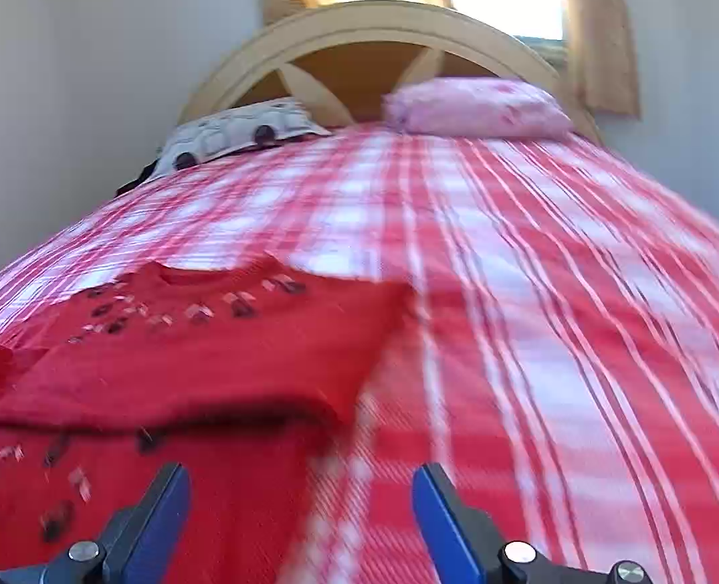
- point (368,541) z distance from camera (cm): 15
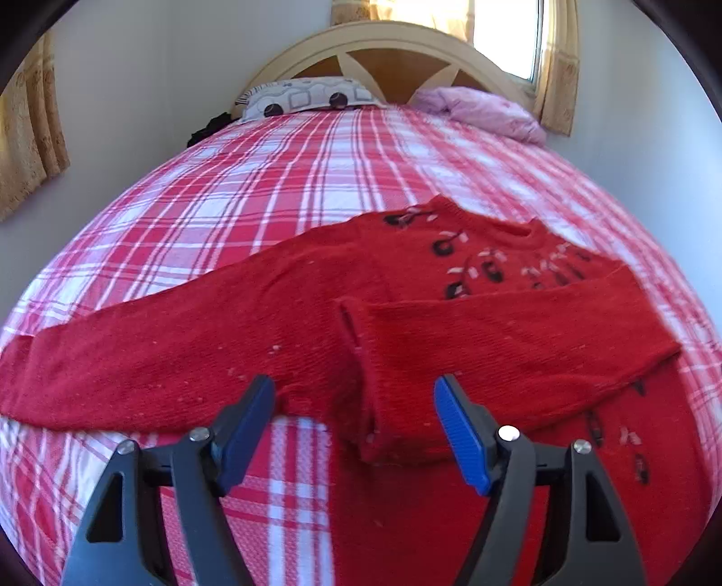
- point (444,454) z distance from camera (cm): 12
